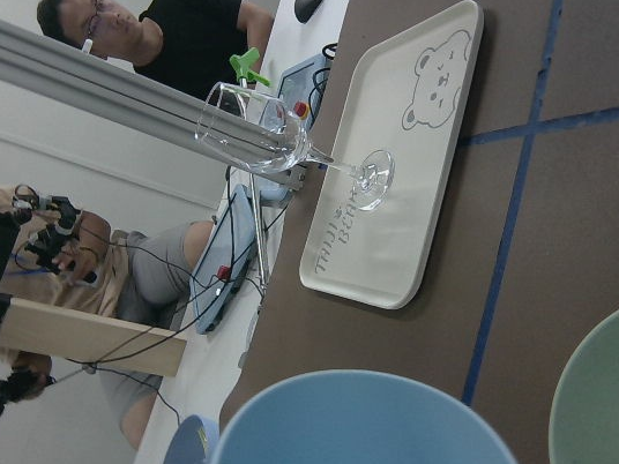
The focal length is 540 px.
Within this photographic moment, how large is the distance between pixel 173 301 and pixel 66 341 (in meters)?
0.43

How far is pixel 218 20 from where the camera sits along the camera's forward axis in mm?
1580

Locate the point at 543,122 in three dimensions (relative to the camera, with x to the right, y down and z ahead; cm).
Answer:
(17.9, -8.4, 40.8)

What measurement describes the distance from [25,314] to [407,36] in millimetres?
991

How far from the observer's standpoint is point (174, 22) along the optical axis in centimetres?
155.5

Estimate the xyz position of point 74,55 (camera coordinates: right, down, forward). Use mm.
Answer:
(-268, -201, 610)

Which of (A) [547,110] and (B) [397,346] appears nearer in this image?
(A) [547,110]

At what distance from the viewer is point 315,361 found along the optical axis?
58.8 centimetres

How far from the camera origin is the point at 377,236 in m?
0.55

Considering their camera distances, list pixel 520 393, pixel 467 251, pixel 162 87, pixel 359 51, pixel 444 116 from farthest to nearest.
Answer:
pixel 359 51
pixel 162 87
pixel 444 116
pixel 467 251
pixel 520 393

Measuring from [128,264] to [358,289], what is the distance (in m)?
1.24

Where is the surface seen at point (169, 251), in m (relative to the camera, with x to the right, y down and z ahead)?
(-0.391, 0.053, 1.505)

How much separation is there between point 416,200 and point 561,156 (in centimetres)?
15.4

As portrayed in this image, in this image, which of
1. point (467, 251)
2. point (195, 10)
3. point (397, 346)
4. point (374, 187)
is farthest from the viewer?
point (195, 10)

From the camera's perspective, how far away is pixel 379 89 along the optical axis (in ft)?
2.10

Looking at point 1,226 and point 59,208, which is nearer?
point 1,226

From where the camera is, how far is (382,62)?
64.9 centimetres

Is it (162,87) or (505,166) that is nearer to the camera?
(505,166)

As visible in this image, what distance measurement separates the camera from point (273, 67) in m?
1.38

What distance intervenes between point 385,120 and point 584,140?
10.47 inches

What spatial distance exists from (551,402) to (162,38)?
1.50 metres

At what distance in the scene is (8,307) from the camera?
1144 mm

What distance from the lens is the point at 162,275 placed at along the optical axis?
1.53m
